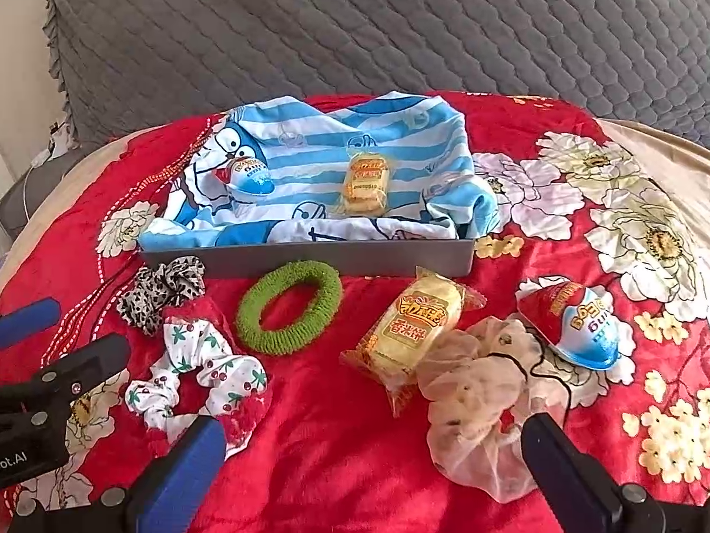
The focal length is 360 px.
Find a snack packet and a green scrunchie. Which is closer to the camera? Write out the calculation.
Snack packet: at (365, 181), depth ≈ 30.4 cm
Green scrunchie: at (287, 309), depth ≈ 26.6 cm
Comparison: 26.6 < 30.4
Answer: green scrunchie
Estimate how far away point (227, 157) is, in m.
0.388
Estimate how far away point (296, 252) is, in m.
0.268
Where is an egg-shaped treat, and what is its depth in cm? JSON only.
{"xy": [249, 175], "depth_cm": 32.1}
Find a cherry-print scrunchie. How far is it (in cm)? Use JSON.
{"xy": [197, 379], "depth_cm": 21.8}
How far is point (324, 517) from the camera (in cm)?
17.3
